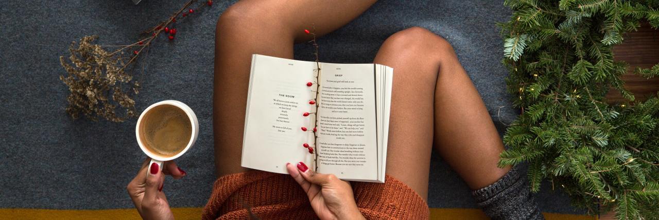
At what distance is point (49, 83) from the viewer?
1.21 m

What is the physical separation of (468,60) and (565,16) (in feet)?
1.06

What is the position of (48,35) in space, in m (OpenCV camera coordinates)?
(-0.88, -0.23, 1.21)

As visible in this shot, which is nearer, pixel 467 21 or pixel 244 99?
pixel 244 99

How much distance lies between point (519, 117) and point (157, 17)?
1.09 metres

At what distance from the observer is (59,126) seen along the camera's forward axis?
47.9 inches

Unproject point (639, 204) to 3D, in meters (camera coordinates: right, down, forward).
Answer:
(0.69, 0.21, 0.85)

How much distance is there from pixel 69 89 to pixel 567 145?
4.43ft

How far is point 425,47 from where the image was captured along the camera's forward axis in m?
0.99

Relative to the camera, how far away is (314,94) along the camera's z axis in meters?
0.92

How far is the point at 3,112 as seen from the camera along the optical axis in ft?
4.00

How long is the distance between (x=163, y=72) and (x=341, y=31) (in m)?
0.57

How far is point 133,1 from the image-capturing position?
1.19m

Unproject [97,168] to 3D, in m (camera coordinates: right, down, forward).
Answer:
(-0.73, 0.19, 1.21)

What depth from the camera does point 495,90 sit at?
1.16 m

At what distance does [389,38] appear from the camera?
1.03m

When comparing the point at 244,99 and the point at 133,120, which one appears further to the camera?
the point at 133,120

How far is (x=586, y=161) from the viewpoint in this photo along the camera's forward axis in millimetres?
838

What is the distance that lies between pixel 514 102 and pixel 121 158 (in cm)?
117

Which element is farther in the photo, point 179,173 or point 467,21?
point 467,21

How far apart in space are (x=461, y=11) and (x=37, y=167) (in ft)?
4.65
